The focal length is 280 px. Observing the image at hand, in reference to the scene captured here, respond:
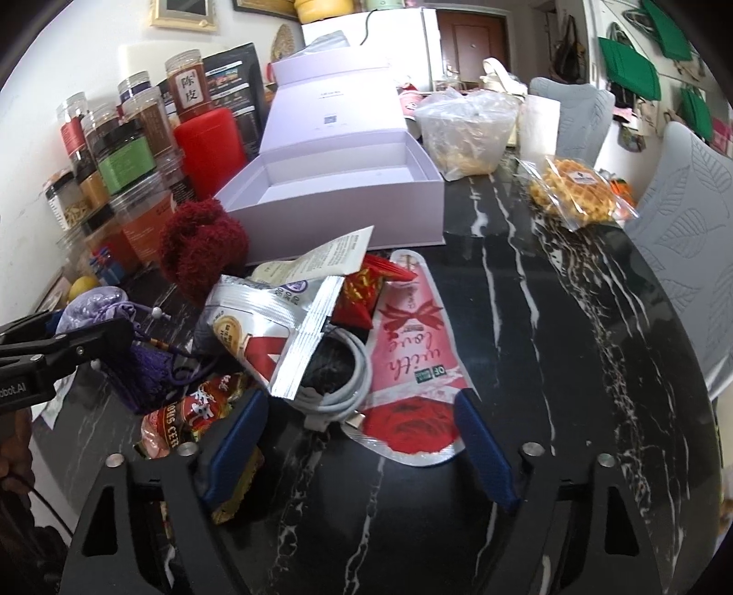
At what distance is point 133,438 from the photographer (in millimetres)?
136

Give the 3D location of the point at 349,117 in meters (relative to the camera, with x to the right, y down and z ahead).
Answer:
(-0.016, -0.297, 0.355)

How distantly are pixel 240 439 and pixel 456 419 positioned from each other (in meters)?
0.084

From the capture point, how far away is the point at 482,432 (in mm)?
81

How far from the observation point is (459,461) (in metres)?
0.114

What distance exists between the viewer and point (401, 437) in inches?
4.90

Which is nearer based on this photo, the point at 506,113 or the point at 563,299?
the point at 563,299

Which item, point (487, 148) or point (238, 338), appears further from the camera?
point (487, 148)

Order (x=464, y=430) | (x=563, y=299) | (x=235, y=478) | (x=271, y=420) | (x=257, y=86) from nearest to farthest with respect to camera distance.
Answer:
(x=235, y=478) → (x=464, y=430) → (x=271, y=420) → (x=563, y=299) → (x=257, y=86)

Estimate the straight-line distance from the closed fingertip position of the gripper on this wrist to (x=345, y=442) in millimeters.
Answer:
29

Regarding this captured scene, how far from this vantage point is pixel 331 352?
0.169 m

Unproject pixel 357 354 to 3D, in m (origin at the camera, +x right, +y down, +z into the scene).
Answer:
(-0.002, 0.021, 0.142)

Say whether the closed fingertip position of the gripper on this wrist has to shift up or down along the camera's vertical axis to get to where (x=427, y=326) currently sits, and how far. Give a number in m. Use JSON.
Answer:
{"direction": "up", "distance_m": 0.028}

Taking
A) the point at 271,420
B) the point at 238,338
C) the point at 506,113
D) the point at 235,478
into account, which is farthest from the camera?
the point at 506,113

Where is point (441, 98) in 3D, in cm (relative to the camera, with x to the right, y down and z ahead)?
(11.5, -30.5, 30.5)

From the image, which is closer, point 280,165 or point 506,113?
point 506,113

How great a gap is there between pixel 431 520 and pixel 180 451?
0.341ft

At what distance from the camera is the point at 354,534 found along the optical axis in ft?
0.319

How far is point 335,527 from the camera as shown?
3.95 inches

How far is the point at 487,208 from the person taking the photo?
0.269 m

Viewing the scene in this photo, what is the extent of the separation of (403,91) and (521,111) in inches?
17.81

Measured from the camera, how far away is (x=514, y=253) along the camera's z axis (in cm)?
21.2

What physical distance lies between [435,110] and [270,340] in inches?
13.85

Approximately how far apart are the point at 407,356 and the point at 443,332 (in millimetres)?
28

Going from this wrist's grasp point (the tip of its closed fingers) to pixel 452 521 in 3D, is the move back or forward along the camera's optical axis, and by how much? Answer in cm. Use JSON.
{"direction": "back", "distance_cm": 3.4}

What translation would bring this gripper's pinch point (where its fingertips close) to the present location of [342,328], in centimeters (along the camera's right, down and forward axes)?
(-1.1, -2.7, 3.2)

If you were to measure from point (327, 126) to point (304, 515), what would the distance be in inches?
17.73
